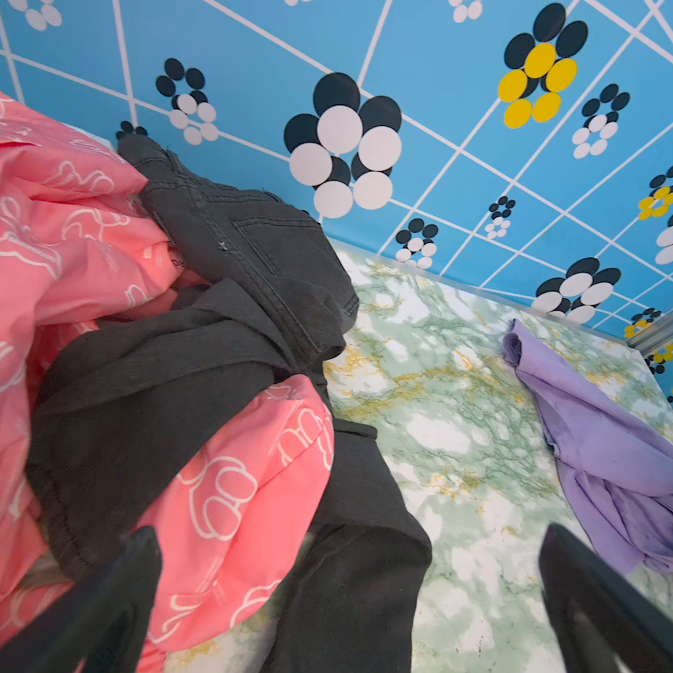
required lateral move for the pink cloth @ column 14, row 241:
left
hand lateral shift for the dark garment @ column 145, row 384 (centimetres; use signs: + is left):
11.6
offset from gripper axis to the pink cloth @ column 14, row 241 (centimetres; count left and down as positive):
[15.9, -3.6]
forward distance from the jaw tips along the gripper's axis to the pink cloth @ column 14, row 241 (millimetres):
124
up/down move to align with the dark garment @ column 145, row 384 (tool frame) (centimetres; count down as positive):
4.4
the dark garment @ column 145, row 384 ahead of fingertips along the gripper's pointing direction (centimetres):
12.8
